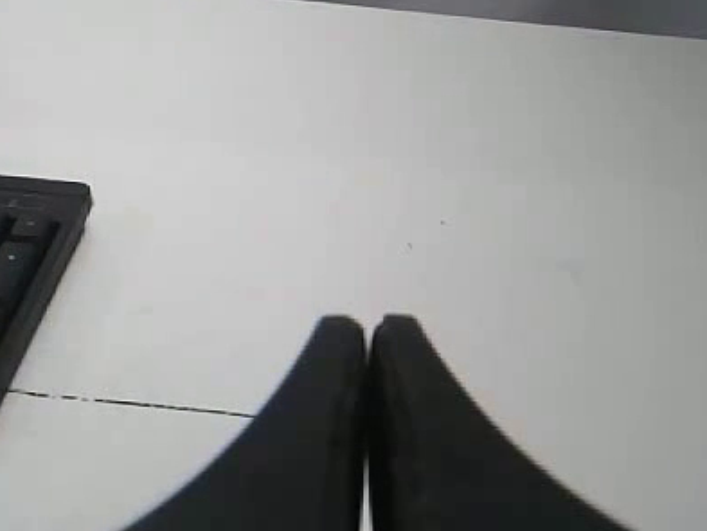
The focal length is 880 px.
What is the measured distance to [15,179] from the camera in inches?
16.35

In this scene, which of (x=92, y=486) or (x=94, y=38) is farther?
(x=94, y=38)

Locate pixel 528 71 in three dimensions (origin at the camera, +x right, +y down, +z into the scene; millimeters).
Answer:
(120, -133, 600)

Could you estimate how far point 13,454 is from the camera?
32.4cm

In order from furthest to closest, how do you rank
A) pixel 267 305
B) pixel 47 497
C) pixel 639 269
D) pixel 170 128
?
pixel 170 128 > pixel 639 269 > pixel 267 305 > pixel 47 497

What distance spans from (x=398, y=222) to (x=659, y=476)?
17.4 centimetres

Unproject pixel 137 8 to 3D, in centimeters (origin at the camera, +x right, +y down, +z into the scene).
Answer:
(-15.5, -18.4, 62.3)

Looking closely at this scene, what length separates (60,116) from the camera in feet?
1.651

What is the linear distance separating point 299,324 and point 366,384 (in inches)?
11.40

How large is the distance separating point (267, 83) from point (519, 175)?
0.172m

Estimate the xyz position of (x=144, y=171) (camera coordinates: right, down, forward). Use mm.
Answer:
(-110, -49, 466)

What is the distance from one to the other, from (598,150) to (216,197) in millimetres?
229

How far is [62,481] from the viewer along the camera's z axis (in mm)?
317

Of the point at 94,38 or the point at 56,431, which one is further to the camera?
the point at 94,38

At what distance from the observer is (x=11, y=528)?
0.989ft

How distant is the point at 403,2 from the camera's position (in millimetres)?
941

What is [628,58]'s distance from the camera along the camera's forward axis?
2.063ft

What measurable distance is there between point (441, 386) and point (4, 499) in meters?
0.256

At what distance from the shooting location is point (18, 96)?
51.5cm

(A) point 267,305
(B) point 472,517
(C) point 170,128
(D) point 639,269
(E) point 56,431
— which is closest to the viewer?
(B) point 472,517

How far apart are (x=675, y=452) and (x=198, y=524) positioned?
31.7 centimetres

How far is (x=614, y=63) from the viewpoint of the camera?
61.9 centimetres

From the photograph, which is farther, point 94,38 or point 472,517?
point 94,38
